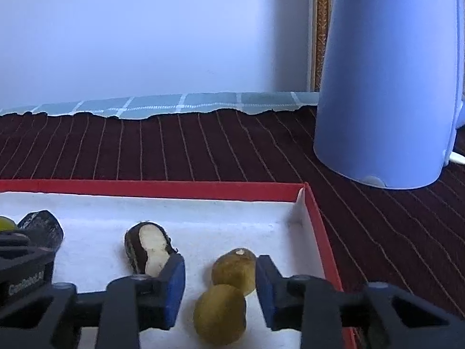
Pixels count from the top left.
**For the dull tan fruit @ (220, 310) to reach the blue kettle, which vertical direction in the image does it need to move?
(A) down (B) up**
B

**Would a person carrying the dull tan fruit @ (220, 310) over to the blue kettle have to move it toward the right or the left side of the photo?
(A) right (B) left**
A

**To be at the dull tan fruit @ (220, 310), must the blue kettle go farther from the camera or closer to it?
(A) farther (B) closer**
B

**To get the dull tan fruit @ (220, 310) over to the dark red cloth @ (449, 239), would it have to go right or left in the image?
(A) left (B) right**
B

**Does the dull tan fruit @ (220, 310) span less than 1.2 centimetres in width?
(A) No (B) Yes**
A

